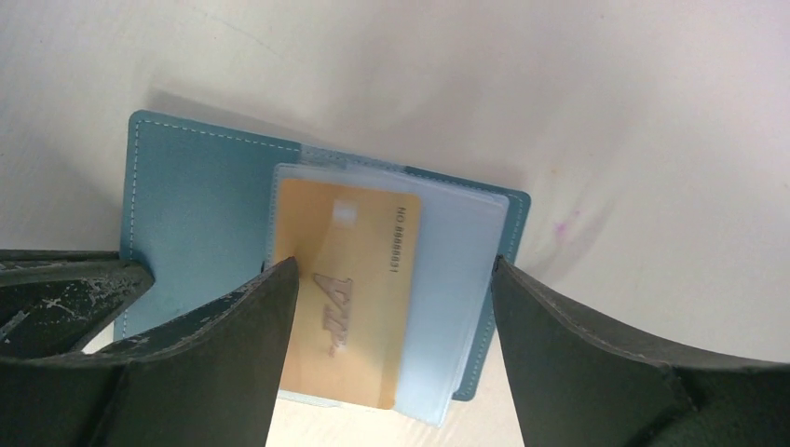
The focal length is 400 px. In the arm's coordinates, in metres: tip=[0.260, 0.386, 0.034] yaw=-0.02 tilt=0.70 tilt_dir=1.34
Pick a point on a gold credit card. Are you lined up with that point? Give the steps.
Gold credit card: at (349, 279)
Where the gripper would land if lowered vertically: (390, 262)
Offset right in the picture ≈ -0.017 m
Offset up in the picture ≈ -0.006 m
Picture right, in the arm's axes = (cos(yaw), sin(yaw)) = (cos(-0.02), sin(-0.02)) = (1.000, -0.020)
Picture up, in the arm's axes = (-sin(yaw), cos(yaw)) = (0.020, 1.000)
Move = offset right * picture right + offset up * picture up = -0.017 * (1.000, -0.020) + (-0.006) * (0.020, 1.000) = (-0.017, -0.006) m
Target = tip + move = (0.260, 0.386) + (-0.017, -0.006) = (0.243, 0.380) m
Distance to move = sqrt((-0.017)^2 + (-0.006)^2) = 0.018 m
Lined up (within 0.02 m)? 0.018 < 0.02, so yes
